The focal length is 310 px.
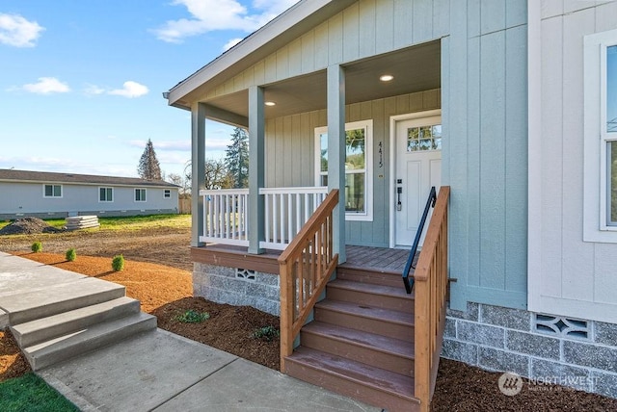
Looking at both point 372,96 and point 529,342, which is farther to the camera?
point 372,96

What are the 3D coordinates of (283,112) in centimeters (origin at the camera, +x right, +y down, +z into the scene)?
(-47, -181, 603)

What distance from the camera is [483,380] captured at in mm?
2783

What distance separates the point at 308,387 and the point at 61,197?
26.1m

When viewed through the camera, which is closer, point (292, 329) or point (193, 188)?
point (292, 329)

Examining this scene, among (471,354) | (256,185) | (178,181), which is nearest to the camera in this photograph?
(471,354)

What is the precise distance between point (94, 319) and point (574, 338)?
16.1ft

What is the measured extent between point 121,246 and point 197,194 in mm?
7658

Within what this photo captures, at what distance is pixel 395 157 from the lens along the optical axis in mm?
5156

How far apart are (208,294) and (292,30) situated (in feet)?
13.5

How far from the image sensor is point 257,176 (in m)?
4.52

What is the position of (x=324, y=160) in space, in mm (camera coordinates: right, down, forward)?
(303, -871, 5949)

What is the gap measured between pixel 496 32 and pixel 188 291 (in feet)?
18.9

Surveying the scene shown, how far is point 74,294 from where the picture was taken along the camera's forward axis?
13.3 ft

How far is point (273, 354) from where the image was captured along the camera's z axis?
10.9 feet

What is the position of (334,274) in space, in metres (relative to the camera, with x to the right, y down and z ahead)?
(0.30, 0.82, 3.71)

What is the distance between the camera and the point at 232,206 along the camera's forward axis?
16.0ft

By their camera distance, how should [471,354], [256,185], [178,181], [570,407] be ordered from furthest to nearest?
[178,181]
[256,185]
[471,354]
[570,407]

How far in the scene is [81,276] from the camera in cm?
505

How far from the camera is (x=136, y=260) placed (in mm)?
8453

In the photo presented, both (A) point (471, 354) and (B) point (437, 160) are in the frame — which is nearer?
(A) point (471, 354)

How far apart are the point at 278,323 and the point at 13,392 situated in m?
2.55

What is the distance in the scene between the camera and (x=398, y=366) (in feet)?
8.57
